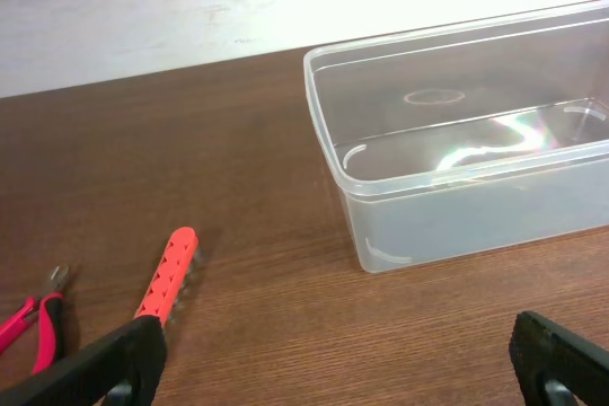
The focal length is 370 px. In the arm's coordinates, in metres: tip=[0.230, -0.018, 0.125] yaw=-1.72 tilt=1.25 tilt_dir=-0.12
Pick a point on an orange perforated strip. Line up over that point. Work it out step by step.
Orange perforated strip: at (175, 264)
Going straight down, the gripper lands: below the image
Gap right in the image ~ -0.130 m
Gap up in the image ~ 0.114 m
Image right, in the arm's axes = (cos(yaw), sin(yaw)) = (cos(-1.72), sin(-1.72)) = (-0.149, -0.989)
Image up, in the arm's axes = (-sin(yaw), cos(yaw)) = (0.989, -0.149)
Move = gap right * image right + gap up * image up = -0.130 * (-0.149, -0.989) + 0.114 * (0.989, -0.149) = (0.132, 0.112) m
Goal = tip + move = (0.230, -0.018) + (0.132, 0.112) = (0.362, 0.094) m
Length of the move = sqrt(0.132**2 + 0.112**2) = 0.173 m
Already lined up (within 0.02 m)? 0.173 >= 0.02, so no
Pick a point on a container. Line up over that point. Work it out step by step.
Container: at (509, 124)
Going straight down, the gripper lands: below the image
Gap right in the image ~ 0.163 m
Gap up in the image ~ 0.285 m
Image right, in the arm's axes = (cos(yaw), sin(yaw)) = (cos(-1.72), sin(-1.72)) = (-0.149, -0.989)
Image up, in the arm's axes = (-sin(yaw), cos(yaw)) = (0.989, -0.149)
Move = gap right * image right + gap up * image up = 0.163 * (-0.149, -0.989) + 0.285 * (0.989, -0.149) = (0.258, -0.204) m
Goal = tip + move = (0.230, -0.018) + (0.258, -0.204) = (0.488, -0.222) m
Length of the move = sqrt(0.258**2 + (-0.204)**2) = 0.329 m
Already lined up (within 0.02 m)? 0.329 >= 0.02, so no
